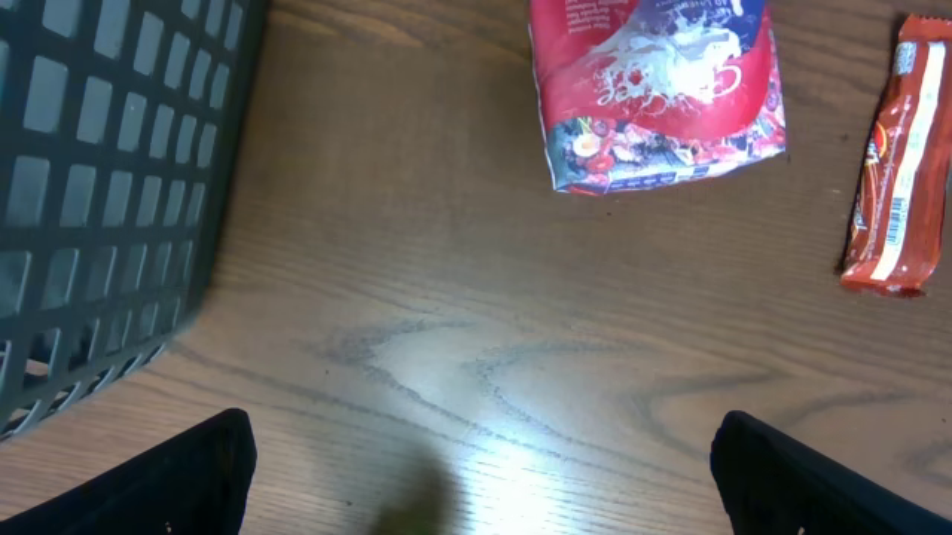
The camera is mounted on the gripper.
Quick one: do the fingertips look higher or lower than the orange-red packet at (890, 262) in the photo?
lower

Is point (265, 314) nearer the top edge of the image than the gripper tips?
yes

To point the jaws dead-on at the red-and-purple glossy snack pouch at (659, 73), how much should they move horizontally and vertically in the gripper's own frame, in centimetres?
9.9 right, 5.2 up

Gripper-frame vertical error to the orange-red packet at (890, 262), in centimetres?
6.1 down

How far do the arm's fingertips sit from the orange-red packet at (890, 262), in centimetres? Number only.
34.7

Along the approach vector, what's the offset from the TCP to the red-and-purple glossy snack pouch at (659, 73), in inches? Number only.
8.3

